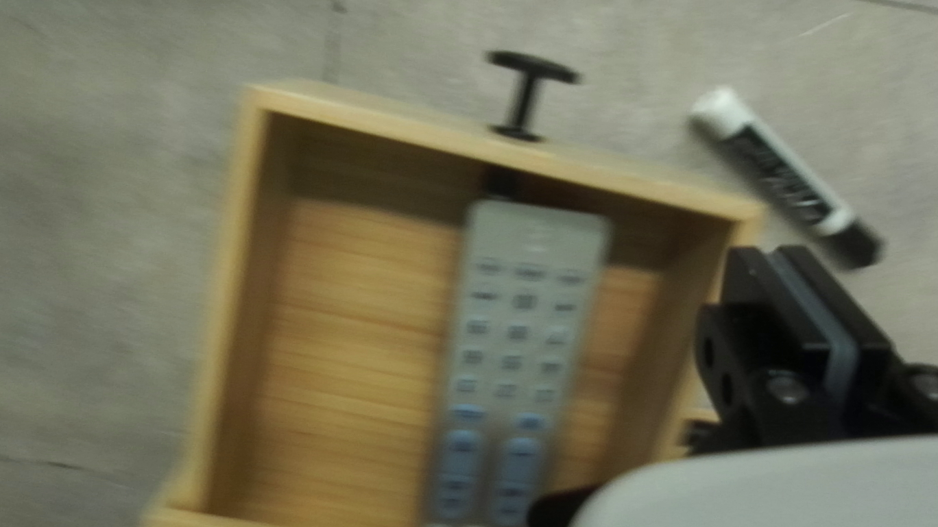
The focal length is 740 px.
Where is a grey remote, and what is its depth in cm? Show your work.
Position in the image: (522, 352)
Edge pixels: (445, 371), (567, 390)
Size in the image = sqrt((567 - 445)^2 + (390 - 371)^2) = 123 px
Real size ≈ 4.6 cm
Distance = focal length * real size / size in the image = 740 * 4.6 / 123 = 27.7 cm
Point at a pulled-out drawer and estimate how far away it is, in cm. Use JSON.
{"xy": [217, 311], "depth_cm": 22.3}
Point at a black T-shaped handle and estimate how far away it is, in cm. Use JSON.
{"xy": [524, 91], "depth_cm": 23.2}
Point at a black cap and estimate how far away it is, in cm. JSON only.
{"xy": [856, 244], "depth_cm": 36.2}
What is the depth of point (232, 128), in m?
0.355
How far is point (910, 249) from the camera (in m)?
0.380
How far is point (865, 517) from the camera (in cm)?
7.8
